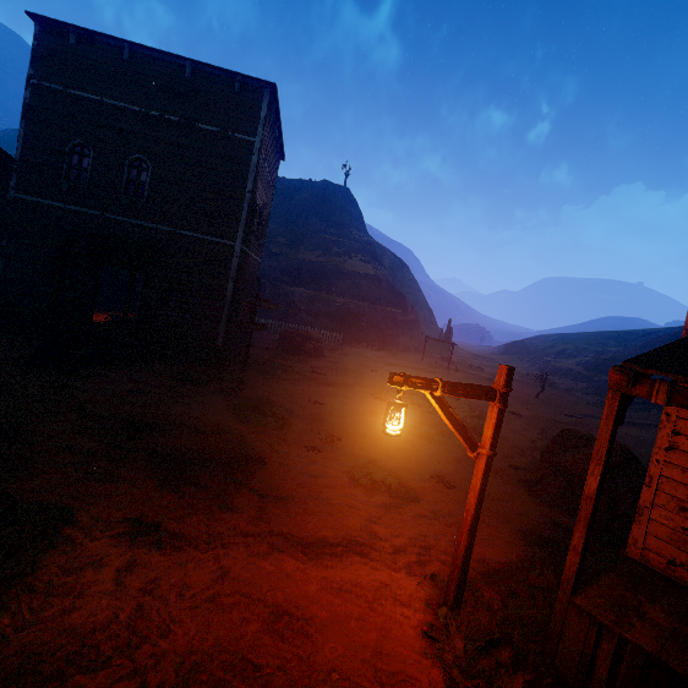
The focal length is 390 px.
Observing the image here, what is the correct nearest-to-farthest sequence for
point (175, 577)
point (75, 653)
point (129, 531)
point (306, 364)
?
point (75, 653) → point (175, 577) → point (129, 531) → point (306, 364)

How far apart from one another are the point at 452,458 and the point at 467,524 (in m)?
6.45

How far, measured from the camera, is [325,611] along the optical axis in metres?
5.00

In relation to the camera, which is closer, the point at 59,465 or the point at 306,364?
the point at 59,465

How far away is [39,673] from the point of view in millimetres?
3690

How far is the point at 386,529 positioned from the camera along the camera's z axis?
23.1 ft

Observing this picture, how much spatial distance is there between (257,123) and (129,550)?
14.5 meters

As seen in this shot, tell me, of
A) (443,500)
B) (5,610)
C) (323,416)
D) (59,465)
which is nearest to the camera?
(5,610)

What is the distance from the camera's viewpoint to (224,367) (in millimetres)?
16114

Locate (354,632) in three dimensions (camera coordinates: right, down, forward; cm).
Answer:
(13, 339, 477)

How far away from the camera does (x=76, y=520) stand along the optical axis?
575 cm

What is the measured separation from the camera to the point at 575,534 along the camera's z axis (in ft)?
15.2

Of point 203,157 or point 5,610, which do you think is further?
point 203,157

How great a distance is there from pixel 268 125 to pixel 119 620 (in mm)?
16832

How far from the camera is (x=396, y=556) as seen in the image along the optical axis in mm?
6319

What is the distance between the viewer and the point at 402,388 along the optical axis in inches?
178

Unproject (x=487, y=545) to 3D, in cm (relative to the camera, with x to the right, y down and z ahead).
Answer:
(262, 364, 719)

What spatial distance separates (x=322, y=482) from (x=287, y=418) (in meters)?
3.95

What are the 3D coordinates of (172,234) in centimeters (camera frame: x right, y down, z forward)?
(-649, -416, 1488)

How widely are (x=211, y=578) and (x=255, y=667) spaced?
1351 millimetres

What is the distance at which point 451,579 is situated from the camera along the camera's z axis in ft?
17.3

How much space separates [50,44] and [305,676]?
63.9ft
